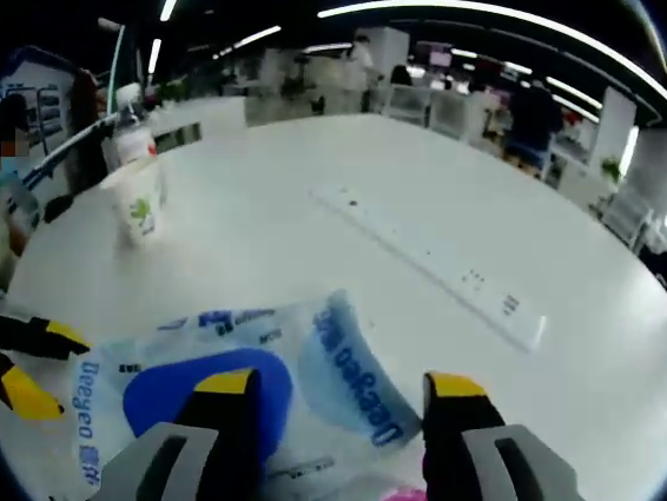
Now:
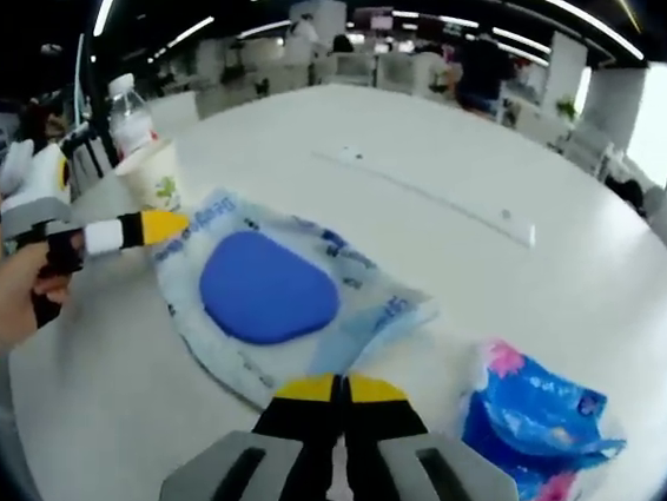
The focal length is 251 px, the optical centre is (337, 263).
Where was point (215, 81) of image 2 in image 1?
[275, 90]
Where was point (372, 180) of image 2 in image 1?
[354, 237]
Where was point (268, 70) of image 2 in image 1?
[325, 89]
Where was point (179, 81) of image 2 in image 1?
[240, 84]
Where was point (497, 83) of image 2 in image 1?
[547, 135]
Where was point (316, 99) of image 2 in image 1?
[347, 129]
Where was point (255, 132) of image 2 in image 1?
[266, 156]
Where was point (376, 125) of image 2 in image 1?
[394, 167]
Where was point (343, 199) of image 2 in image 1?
[307, 256]
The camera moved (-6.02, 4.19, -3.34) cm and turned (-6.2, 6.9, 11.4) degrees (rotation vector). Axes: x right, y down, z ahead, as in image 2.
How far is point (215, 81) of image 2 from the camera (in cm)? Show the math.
In image 1: (275, 90)
Lens distortion: too large to triangulate
Depth by eye: about 353.0 cm
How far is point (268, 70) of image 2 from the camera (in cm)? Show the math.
In image 1: (325, 89)
Lens distortion: too large to triangulate
Depth by eye: about 322.3 cm
